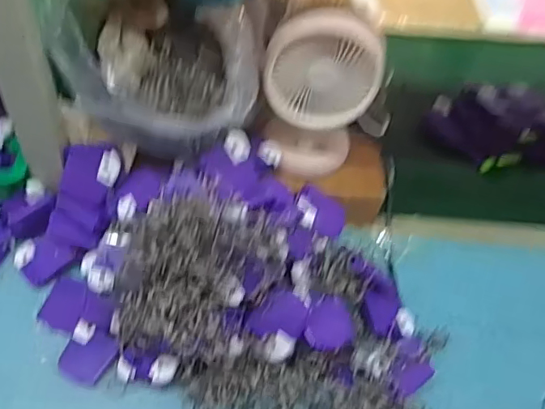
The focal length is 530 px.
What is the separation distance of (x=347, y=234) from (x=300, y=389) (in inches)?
8.83

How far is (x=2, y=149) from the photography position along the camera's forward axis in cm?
63.7

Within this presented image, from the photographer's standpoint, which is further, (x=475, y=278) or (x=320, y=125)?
(x=475, y=278)

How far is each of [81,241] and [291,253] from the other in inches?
8.92

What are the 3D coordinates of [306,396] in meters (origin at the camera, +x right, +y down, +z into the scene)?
(0.032, 0.183, 0.492)

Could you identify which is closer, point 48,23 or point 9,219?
point 48,23

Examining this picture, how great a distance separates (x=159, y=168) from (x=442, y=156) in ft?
1.335

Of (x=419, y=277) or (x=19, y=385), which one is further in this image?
(x=419, y=277)

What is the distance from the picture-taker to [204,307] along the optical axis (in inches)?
18.48

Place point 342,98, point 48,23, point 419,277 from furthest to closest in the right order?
point 419,277
point 342,98
point 48,23

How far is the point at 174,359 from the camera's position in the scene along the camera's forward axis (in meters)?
0.486

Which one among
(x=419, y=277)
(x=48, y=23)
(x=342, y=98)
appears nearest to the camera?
(x=48, y=23)

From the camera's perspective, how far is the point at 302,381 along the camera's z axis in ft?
1.609

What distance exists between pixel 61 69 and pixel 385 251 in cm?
40.3

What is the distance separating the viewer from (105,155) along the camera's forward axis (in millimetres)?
538

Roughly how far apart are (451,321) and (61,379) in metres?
0.412

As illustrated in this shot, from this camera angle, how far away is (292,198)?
1.916ft

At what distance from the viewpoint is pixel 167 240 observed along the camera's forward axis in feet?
1.496

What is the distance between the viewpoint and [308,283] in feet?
1.711

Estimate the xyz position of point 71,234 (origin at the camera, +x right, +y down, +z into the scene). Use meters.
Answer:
(-0.218, 0.033, 0.552)

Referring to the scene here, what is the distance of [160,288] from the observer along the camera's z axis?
0.458 m

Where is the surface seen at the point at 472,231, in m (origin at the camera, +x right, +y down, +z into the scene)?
(0.234, 0.035, 0.660)

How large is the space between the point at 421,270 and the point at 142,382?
33.5 cm
